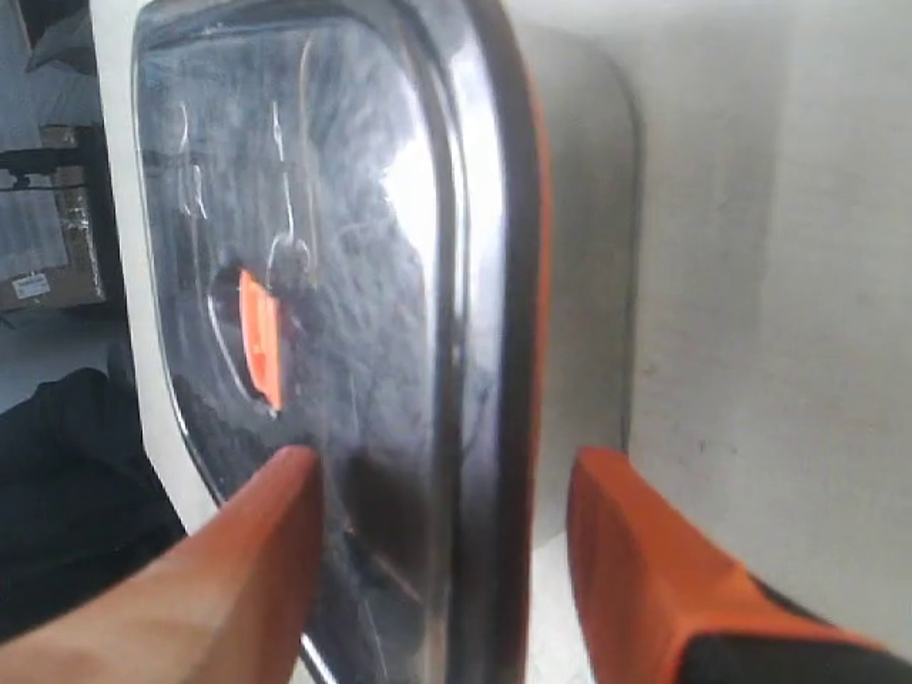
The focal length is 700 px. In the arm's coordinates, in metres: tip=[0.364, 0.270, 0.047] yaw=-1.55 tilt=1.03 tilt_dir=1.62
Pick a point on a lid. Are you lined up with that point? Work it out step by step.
Lid: pixel (356, 214)
Spot straight below the gripper: (717, 406)
Offset right in the image ≈ -0.019 m
Offset up in the image ≈ 0.046 m
Image right, in the arm's axes = (cos(yaw), sin(yaw)) = (cos(-1.55), sin(-1.55)) = (0.021, -1.000)
Image up, in the arm's axes = (-sin(yaw), cos(yaw)) = (1.000, 0.021)
Move = offset right × image right + offset up × image up = -0.019 × (0.021, -1.000) + 0.046 × (1.000, 0.021) = (0.046, 0.020) m
Target = tip + move = (0.364, 0.270) + (0.046, 0.020) = (0.410, 0.290) m
Length of the move = √(0.046² + 0.020²) = 0.050 m
Lined up (within 0.02 m)? 0.050 ≥ 0.02, so no
